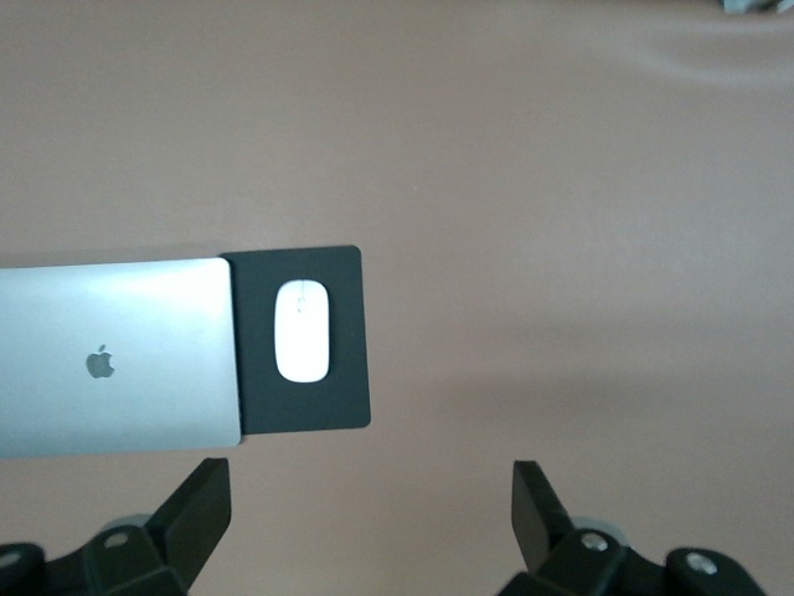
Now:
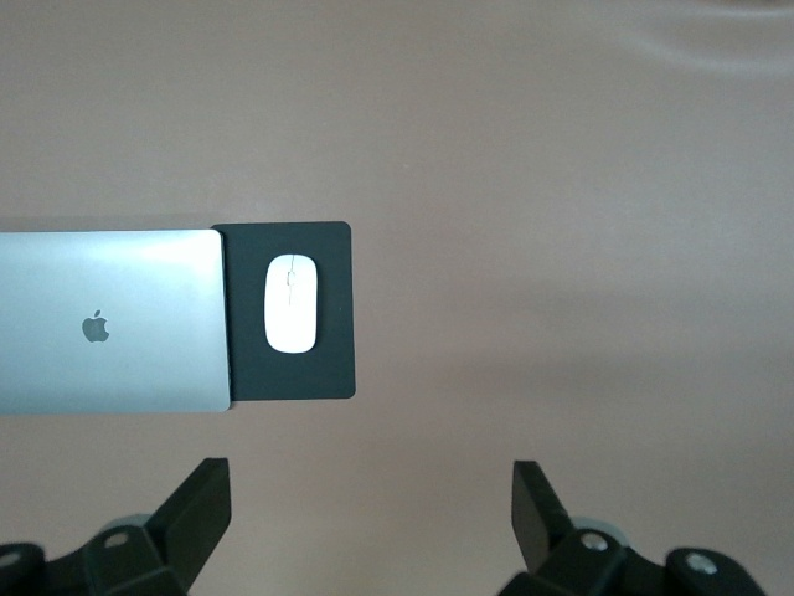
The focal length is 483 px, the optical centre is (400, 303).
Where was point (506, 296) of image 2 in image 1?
[522, 315]
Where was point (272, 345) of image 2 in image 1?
[283, 375]
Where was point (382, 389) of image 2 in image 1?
[399, 416]
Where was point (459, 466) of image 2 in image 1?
[481, 494]
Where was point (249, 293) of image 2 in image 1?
[259, 322]
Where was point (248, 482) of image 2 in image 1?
[261, 521]
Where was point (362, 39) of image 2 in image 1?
[367, 64]
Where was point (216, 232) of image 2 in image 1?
[224, 261]
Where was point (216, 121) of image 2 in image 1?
[222, 149]
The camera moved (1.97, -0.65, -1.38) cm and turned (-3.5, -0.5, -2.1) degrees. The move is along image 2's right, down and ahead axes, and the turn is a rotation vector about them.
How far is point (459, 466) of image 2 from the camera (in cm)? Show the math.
Same point in image 1: (481, 494)
Lens distortion: small
Corrected for the turn = (481, 494) rotated by (3.5, 0.5, 2.1) degrees = (477, 464)
Shift in x = 477 - 459 = 18 px
Pixels from centre = 477 - 400 = 77 px
Depth = (focal length · move right - pixels from centre · move ahead) / shift = (483 · 1.97 - 77 · (-1.38)) / 18 = (951.51 - (-106.26)) / 18 = 1057.77 / 18 = 58.8 cm
